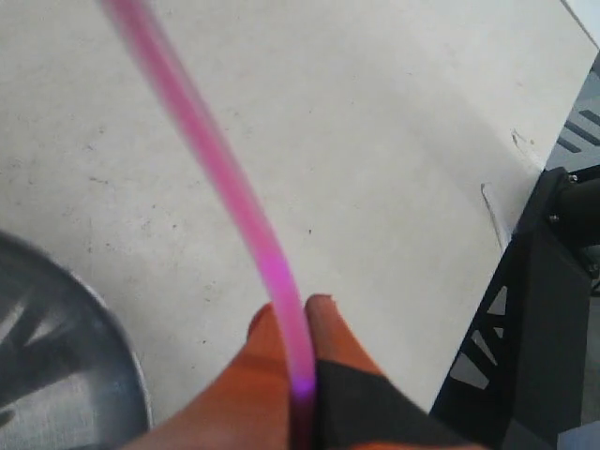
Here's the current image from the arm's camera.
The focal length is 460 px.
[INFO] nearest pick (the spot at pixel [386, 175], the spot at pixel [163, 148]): The spot at pixel [163, 148].
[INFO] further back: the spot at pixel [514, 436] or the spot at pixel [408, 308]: The spot at pixel [514, 436].
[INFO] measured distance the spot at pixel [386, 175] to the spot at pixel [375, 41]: 14.4 cm.
